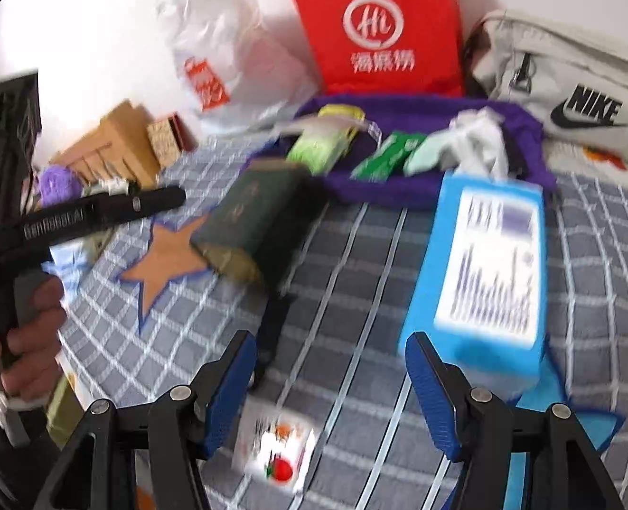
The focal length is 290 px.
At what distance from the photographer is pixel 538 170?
0.226 m

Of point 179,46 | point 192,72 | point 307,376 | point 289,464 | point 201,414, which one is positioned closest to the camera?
point 201,414

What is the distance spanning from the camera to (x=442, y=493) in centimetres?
12.9

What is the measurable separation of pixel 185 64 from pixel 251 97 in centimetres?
13.7

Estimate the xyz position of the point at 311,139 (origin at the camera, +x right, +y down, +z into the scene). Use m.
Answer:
(-0.005, -0.139, 0.333)

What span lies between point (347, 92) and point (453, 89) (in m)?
0.171

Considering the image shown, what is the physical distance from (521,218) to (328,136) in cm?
23.1

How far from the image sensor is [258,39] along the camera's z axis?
363 mm

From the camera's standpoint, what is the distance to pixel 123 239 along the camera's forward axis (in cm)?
40.9

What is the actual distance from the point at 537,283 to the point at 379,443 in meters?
0.148

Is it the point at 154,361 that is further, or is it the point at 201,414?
the point at 154,361

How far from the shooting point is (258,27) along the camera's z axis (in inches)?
14.36

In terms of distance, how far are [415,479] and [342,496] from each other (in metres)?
0.050

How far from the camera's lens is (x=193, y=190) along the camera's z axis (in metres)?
0.436

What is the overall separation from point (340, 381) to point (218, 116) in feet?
1.561

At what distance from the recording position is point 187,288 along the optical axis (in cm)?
30.6

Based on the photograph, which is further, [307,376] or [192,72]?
[192,72]

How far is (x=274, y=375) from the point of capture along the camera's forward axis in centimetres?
22.0

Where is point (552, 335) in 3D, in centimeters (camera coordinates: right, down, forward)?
(18.4, 6.2, 16.4)

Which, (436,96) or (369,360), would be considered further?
(436,96)

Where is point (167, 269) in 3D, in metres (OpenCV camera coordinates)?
(-0.185, 0.018, 0.337)

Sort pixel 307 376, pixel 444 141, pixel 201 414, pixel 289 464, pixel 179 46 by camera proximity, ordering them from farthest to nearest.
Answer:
pixel 179 46 → pixel 444 141 → pixel 307 376 → pixel 289 464 → pixel 201 414

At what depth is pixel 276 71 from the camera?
0.402 meters
